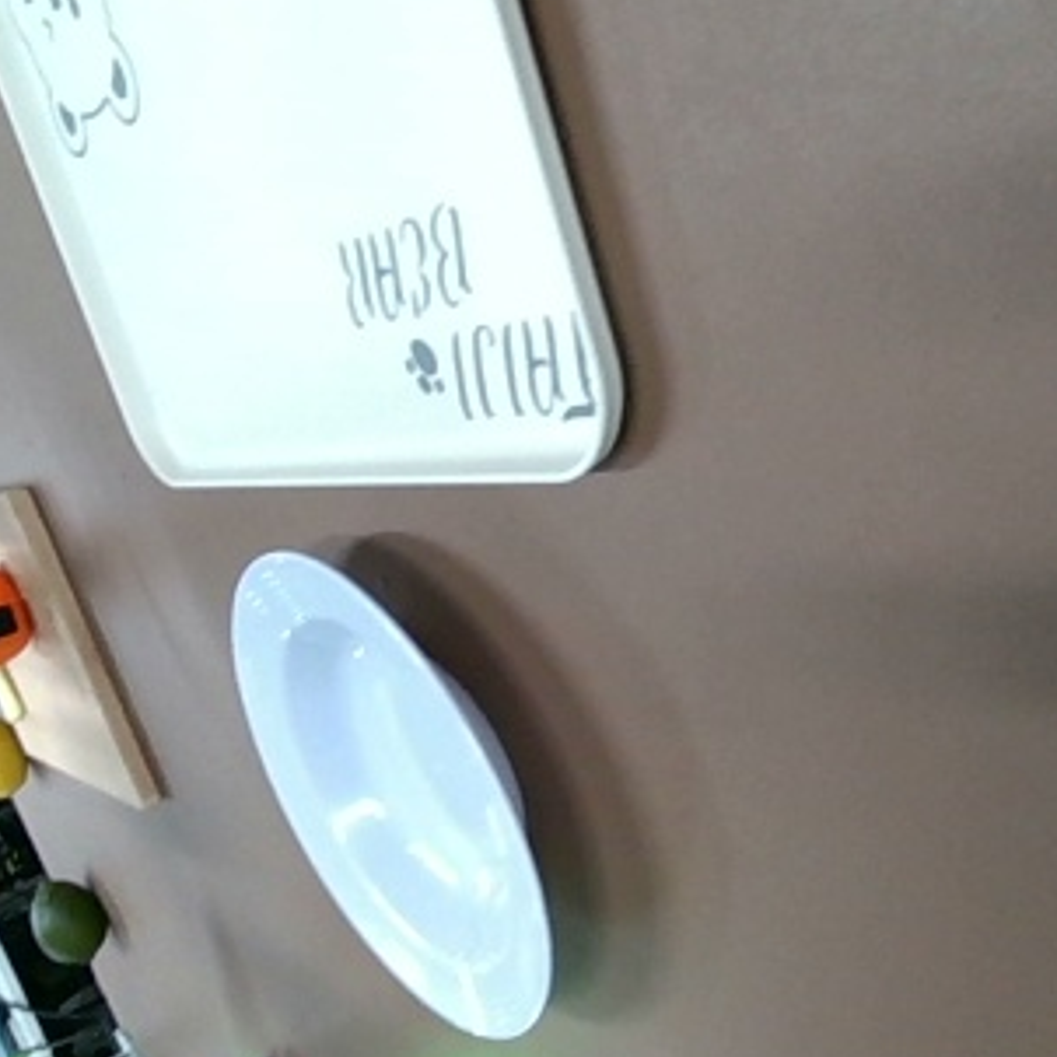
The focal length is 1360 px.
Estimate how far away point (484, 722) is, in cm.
51.8
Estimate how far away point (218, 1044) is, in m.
1.150
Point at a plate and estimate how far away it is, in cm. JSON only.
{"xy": [400, 782], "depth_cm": 59.7}
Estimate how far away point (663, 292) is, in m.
0.354
